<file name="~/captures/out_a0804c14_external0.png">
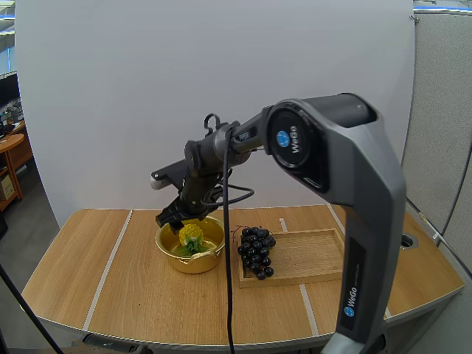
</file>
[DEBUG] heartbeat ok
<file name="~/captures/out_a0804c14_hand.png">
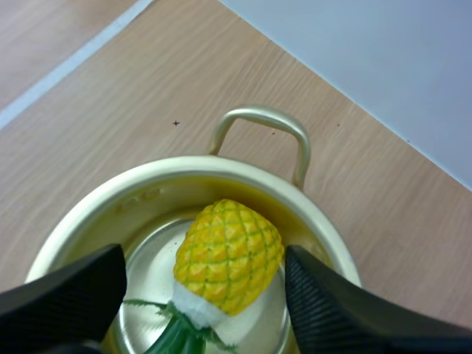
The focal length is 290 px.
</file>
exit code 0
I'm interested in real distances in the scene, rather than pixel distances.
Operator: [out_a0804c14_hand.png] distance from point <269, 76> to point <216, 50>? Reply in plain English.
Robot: roughly 53 mm
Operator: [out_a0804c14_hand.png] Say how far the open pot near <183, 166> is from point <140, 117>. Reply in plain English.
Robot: 109 mm or so.
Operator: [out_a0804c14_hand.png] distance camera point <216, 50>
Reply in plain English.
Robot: That's 255 mm.
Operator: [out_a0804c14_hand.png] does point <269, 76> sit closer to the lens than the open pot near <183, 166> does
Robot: Nope
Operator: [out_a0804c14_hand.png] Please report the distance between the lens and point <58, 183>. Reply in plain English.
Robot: The camera is 218 mm from point <58, 183>.
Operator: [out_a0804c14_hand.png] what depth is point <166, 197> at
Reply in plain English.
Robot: Estimated at 174 mm.
